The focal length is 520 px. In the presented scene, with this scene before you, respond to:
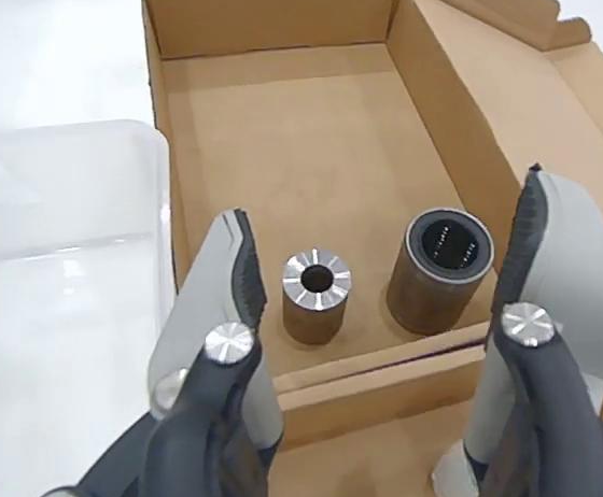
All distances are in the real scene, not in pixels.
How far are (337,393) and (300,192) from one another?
177 millimetres

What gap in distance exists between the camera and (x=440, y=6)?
16.80 inches

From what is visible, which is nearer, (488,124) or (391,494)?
(391,494)

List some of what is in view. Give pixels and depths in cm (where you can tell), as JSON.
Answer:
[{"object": "silver-faced bushing", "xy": [317, 297], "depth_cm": 29.0}, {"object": "dark sleeve", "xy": [442, 269]}, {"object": "cardboard wall", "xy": [374, 371], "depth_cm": 25.4}]

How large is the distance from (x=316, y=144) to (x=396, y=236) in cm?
10.2

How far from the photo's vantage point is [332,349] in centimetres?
32.6

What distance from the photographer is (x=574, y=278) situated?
0.301ft

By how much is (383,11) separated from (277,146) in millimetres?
168

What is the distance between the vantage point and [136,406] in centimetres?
31.4

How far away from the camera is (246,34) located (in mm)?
448

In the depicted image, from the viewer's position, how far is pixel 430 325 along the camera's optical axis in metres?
0.32

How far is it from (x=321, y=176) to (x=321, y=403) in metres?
0.19

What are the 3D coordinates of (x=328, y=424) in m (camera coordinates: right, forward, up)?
(0.014, 0.290, -0.096)

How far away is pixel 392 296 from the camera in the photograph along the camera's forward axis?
0.33 meters

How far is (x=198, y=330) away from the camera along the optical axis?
10.1 cm

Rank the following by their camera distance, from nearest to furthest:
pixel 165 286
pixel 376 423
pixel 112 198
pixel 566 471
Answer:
pixel 566 471
pixel 165 286
pixel 376 423
pixel 112 198

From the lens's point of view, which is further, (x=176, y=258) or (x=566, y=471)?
(x=176, y=258)

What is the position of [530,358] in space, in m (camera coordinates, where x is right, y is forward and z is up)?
(0.036, 0.079, -0.018)
